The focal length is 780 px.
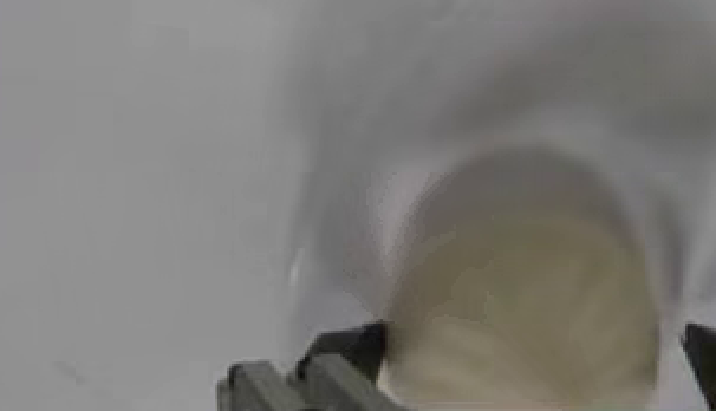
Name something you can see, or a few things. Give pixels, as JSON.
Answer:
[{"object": "bun", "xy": [523, 298]}]

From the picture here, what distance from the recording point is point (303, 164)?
0.825 ft

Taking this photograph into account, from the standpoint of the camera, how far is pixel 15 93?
0.883 feet

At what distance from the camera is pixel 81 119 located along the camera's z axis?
26.5 cm

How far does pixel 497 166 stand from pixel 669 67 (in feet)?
0.197

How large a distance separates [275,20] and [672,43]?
0.402 feet

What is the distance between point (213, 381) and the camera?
26.7cm

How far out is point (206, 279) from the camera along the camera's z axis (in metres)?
0.263

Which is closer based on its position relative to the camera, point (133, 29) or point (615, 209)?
point (615, 209)

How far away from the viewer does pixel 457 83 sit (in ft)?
0.740

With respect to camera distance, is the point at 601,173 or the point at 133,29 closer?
the point at 601,173

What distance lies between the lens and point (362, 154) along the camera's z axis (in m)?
0.234

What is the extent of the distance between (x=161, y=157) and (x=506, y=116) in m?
0.111

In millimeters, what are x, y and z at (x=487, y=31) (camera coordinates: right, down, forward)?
(38, -50, 220)

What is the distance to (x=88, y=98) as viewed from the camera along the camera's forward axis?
264mm

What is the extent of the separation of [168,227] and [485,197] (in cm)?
10.2

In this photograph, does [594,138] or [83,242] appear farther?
[83,242]

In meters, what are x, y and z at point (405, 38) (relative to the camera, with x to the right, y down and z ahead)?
(0.015, -0.052, 0.239)
